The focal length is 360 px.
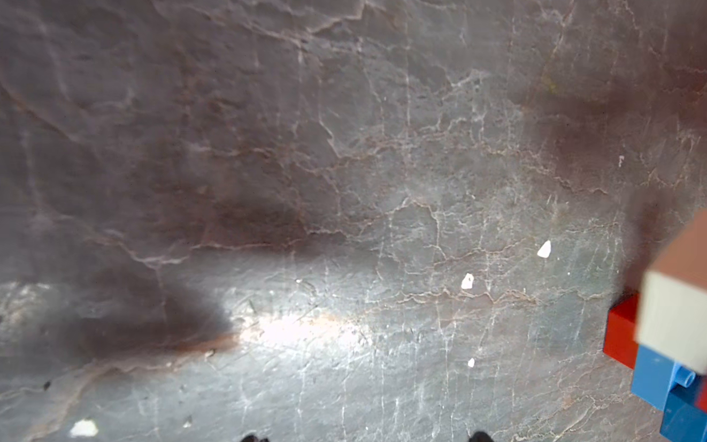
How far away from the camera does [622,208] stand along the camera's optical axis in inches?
7.60

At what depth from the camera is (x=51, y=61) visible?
8.4 centimetres

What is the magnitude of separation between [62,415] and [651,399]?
0.927 ft

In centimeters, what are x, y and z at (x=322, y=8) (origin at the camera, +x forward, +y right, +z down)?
(10.5, -0.8, -5.5)

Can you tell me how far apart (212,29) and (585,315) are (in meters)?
0.227

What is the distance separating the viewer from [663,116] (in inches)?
7.38

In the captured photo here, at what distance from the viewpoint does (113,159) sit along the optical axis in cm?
9.3

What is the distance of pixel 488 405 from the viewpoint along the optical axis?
7.33 inches

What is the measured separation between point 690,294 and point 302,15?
0.421ft

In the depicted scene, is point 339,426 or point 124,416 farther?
point 339,426

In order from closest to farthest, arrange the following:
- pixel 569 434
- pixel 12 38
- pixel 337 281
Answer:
1. pixel 12 38
2. pixel 337 281
3. pixel 569 434

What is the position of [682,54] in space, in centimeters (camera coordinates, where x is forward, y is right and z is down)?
(18.1, 16.5, -7.7)

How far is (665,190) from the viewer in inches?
8.16

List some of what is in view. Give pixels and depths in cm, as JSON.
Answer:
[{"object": "red brick", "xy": [622, 335], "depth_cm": 21.2}]

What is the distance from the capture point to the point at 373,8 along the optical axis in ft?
0.364

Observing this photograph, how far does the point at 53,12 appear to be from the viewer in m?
0.083

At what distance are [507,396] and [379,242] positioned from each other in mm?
128

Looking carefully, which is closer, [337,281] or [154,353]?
[154,353]
